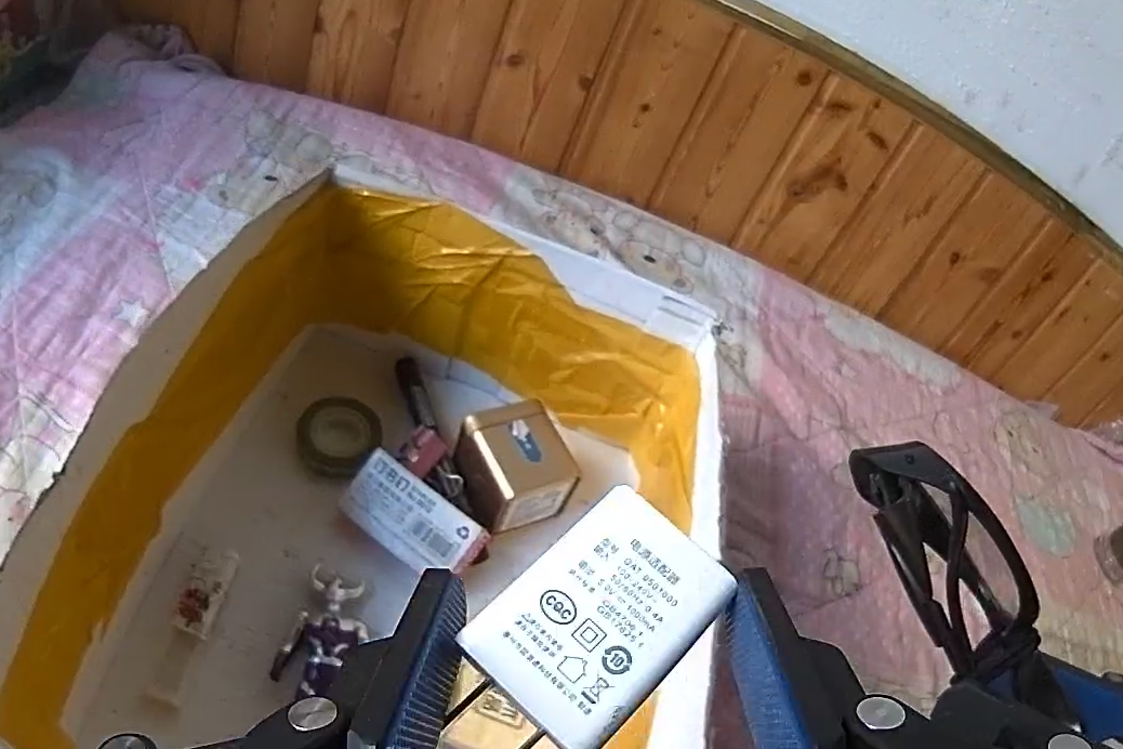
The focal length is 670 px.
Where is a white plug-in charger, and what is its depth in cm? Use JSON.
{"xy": [597, 620], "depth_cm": 10.5}
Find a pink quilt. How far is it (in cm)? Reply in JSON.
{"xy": [80, 220], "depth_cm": 36.9}
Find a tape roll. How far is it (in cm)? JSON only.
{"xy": [339, 434], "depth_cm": 34.1}
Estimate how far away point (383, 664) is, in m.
0.087
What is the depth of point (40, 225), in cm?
35.1
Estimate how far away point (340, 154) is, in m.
0.510
